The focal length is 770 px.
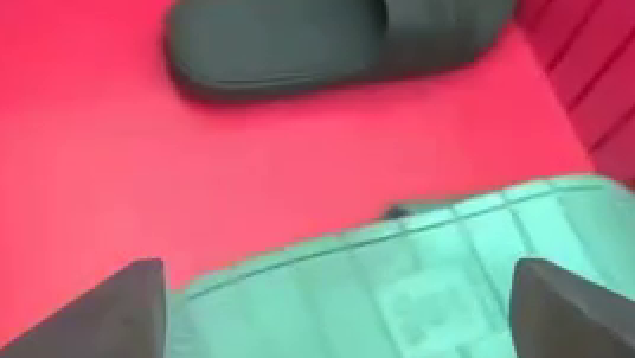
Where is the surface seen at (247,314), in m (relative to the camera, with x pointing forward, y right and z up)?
(0.328, -0.030, -0.057)

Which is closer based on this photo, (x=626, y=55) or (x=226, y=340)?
(x=226, y=340)

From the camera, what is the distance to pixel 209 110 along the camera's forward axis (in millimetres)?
462

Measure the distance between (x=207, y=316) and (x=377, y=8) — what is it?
23.3 centimetres

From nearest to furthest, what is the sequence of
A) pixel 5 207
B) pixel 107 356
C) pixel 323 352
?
pixel 107 356
pixel 323 352
pixel 5 207

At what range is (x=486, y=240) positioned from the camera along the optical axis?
1.133 feet

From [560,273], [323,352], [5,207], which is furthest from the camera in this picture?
[5,207]

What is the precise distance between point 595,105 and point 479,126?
69mm

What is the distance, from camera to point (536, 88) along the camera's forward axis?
50.4 cm

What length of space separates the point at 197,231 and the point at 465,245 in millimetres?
156

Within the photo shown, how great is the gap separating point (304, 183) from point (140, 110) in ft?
0.35

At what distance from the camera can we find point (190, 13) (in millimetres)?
455

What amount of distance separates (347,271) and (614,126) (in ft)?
0.69

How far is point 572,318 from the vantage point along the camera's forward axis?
91 mm

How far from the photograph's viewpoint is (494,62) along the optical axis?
51.0 cm

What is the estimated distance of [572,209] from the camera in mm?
358

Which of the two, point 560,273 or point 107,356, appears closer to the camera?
point 107,356

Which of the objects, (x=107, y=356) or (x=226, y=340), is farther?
(x=226, y=340)

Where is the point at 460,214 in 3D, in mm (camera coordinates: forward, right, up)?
(349, 64, -16)

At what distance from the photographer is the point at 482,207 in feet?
1.15

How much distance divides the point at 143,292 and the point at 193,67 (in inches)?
14.25

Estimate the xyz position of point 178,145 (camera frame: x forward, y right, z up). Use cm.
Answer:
(44.9, -8.2, 2.0)

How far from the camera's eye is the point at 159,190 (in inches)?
17.10
